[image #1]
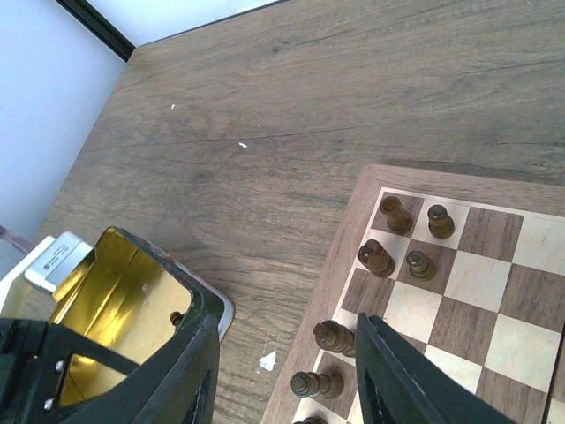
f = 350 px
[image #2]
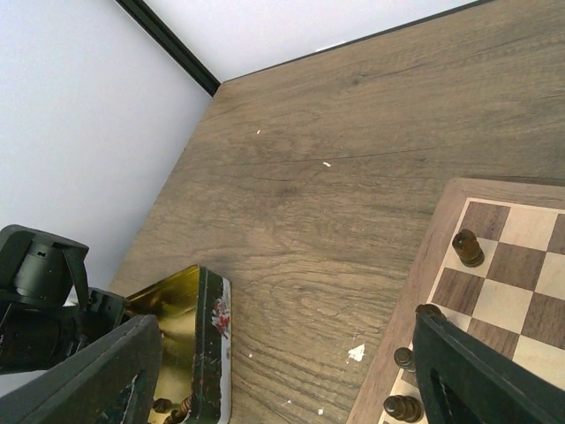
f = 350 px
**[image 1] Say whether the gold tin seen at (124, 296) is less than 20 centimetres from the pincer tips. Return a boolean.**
False

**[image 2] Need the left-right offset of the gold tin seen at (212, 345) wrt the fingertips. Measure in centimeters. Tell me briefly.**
That's 7.7 centimetres left.

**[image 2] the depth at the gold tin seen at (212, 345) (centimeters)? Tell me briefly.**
Close to 36.4 centimetres.

